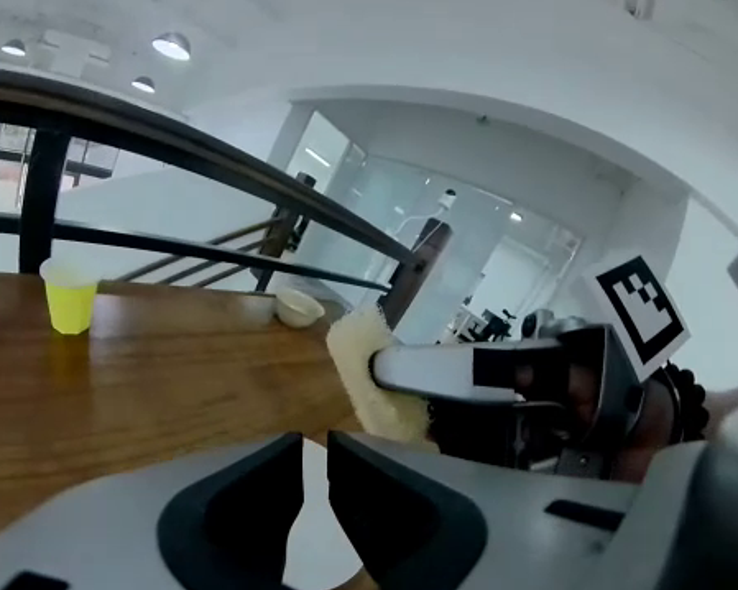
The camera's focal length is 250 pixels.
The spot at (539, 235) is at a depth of 321.6 centimeters.
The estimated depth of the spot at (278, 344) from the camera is 41.6 centimeters.
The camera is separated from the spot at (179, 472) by 4.8 centimeters.
